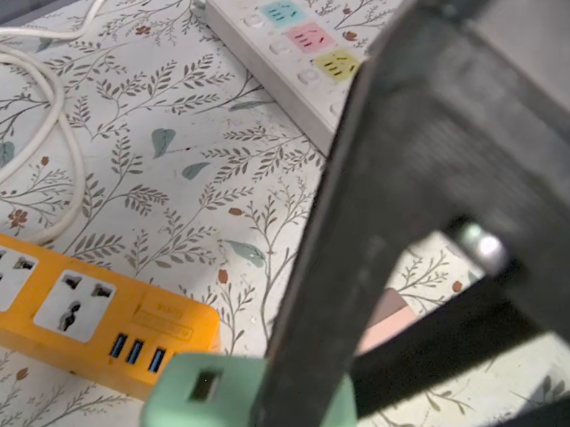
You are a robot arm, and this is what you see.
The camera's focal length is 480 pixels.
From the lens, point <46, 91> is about 15.4 inches away.
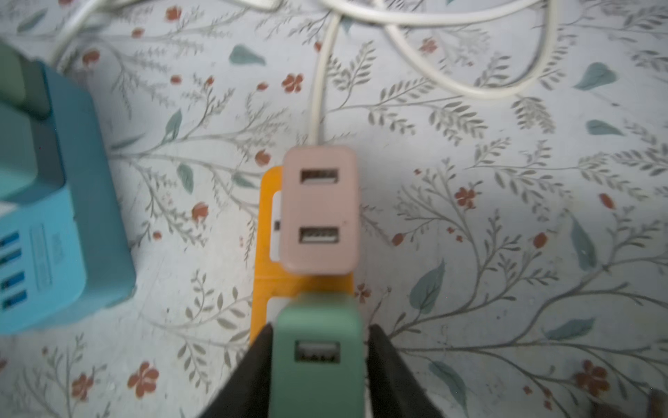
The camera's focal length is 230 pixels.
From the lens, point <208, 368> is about 5.2 inches away.
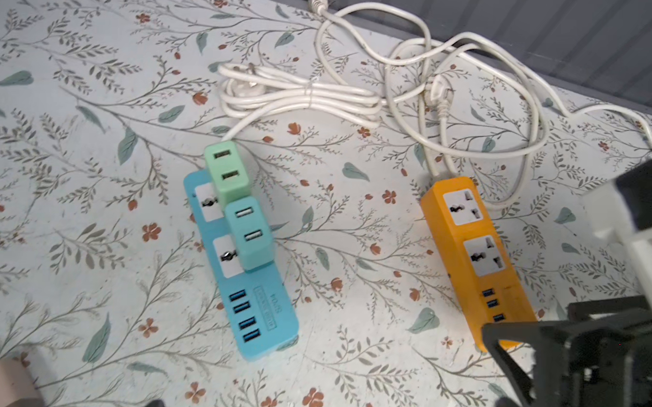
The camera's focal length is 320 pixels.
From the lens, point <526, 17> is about 18.3 inches away.
